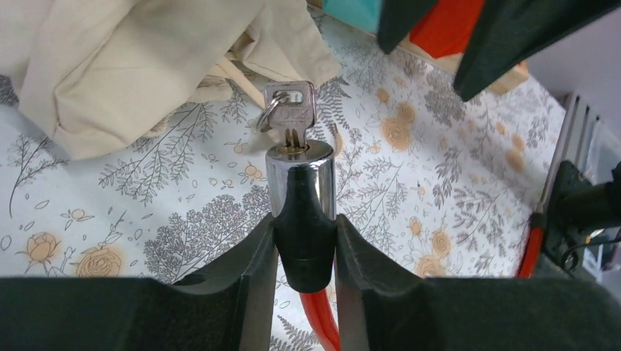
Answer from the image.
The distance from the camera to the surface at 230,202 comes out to 28.3 centimeters.
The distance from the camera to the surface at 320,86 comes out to 37.3 centimeters.
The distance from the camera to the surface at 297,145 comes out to 11.1 centimeters.
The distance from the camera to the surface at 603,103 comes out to 62.6 centimeters.
